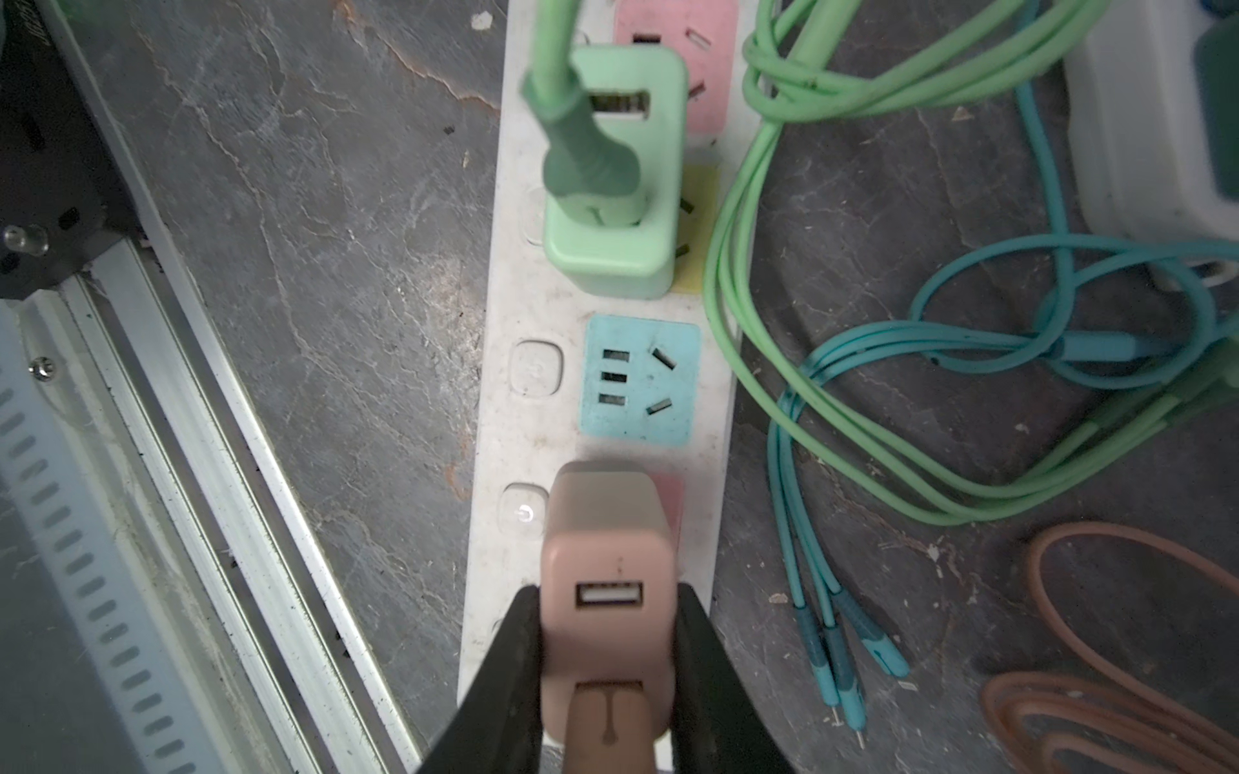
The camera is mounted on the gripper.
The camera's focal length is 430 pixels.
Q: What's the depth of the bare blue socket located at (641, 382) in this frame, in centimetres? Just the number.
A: 12.9
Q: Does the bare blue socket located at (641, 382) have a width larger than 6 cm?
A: no
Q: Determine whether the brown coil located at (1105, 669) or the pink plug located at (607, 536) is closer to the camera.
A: pink plug
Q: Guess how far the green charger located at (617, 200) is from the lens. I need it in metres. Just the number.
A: 0.068
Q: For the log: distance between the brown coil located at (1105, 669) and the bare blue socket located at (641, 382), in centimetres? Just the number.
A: 17.1
